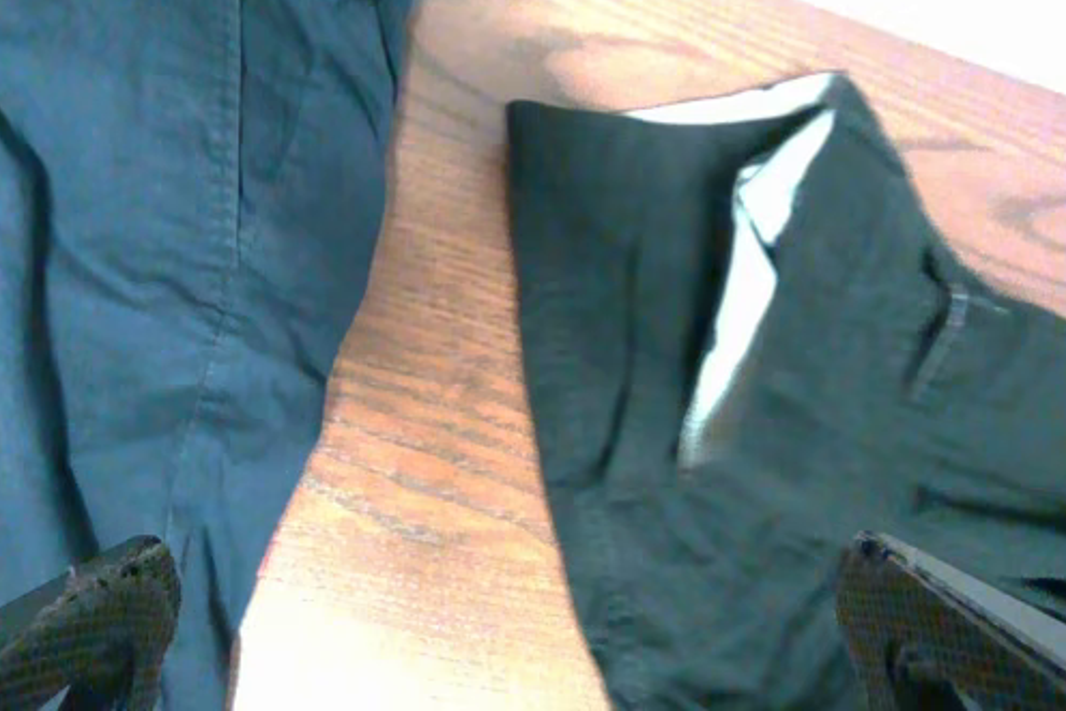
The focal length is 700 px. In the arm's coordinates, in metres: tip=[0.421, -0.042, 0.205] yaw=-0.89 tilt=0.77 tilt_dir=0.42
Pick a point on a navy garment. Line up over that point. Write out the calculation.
Navy garment: at (106, 102)
Where the gripper would land: (380, 540)
Gap right in the picture ≈ -0.110 m
Gap up in the picture ≈ 0.148 m
Picture right, in the arm's axes = (cos(yaw), sin(yaw)) = (cos(-0.89), sin(-0.89)) = (0.629, -0.777)
Picture up, in the arm's axes = (-sin(yaw), cos(yaw)) = (0.777, 0.629)
Move = gap right × picture right + gap up × picture up = -0.110 × (0.629, -0.777) + 0.148 × (0.777, 0.629) = (0.046, 0.179) m
Target = tip + move = (0.421, -0.042) + (0.046, 0.179) = (0.467, 0.137) m
Length of the move = √(0.046² + 0.179²) = 0.185 m
Lined up to begin with (within 0.02 m)? 0.185 ≥ 0.02, so no
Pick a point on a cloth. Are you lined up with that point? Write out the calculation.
Cloth: at (798, 392)
Where the gripper would land: (380, 540)
Gap right in the picture ≈ 0.204 m
Gap up in the picture ≈ 0.074 m
Picture right, in the arm's axes = (cos(yaw), sin(yaw)) = (cos(-0.89), sin(-0.89)) = (0.629, -0.777)
Picture up, in the arm's axes = (-sin(yaw), cos(yaw)) = (0.777, 0.629)
Move = gap right × picture right + gap up × picture up = 0.204 × (0.629, -0.777) + 0.074 × (0.777, 0.629) = (0.186, -0.112) m
Target = tip + move = (0.421, -0.042) + (0.186, -0.112) = (0.607, -0.154) m
Length of the move = √(0.186² + (-0.112)²) = 0.217 m
Lined up (within 0.02 m)? 0.217 ≥ 0.02, so no
